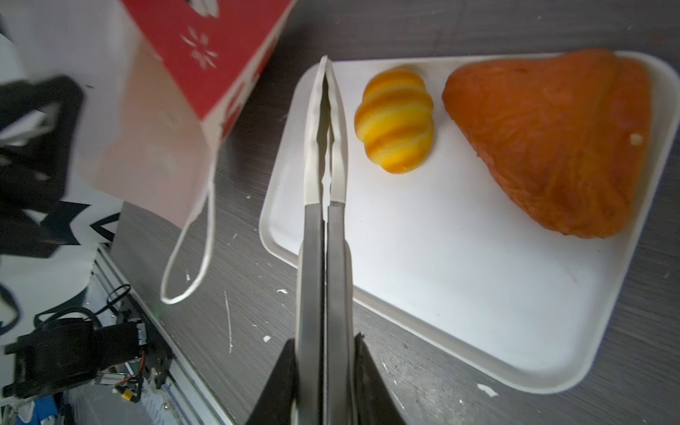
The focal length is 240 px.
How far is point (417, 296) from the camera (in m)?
0.21
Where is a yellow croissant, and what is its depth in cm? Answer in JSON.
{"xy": [393, 121], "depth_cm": 19.3}
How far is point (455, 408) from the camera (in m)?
0.19
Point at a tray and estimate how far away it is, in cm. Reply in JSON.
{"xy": [459, 280], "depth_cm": 19.7}
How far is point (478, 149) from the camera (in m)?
0.18
